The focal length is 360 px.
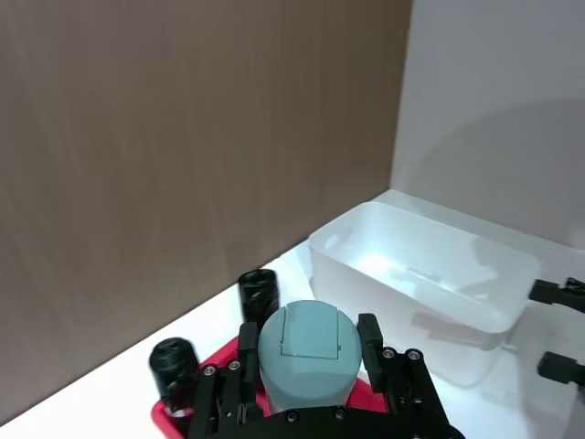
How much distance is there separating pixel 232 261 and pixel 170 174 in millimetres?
208

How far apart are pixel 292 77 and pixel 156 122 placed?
247 millimetres

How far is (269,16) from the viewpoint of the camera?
52.0 centimetres

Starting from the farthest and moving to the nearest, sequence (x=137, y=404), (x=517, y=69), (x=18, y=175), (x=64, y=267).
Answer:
(x=517, y=69), (x=137, y=404), (x=64, y=267), (x=18, y=175)

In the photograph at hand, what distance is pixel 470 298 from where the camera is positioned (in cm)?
59.8

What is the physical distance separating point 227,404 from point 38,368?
430 mm

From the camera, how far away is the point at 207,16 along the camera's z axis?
45.2cm

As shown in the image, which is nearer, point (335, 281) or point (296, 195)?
point (335, 281)

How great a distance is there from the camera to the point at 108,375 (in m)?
0.496

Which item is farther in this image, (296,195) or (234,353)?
(296,195)

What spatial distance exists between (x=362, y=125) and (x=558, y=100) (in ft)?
1.179

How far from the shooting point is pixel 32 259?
0.398 meters

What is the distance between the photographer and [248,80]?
1.741ft

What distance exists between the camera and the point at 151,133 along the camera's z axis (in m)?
0.451

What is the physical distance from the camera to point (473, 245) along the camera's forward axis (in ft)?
1.858

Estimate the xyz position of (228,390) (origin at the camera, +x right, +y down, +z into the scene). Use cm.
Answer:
(-2.8, 7.5, 15.1)

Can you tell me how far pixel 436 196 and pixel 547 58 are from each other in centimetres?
36.2

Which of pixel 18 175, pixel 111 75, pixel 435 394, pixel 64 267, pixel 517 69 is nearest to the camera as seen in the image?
pixel 435 394

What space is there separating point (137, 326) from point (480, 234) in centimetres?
69.2

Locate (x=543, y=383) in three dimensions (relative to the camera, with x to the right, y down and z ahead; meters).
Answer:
(0.326, 0.222, 0.467)

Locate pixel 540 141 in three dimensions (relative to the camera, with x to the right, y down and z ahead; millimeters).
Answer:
(477, -141, 690)

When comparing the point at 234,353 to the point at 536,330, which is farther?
the point at 536,330

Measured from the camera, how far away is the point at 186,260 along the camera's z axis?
55.9cm
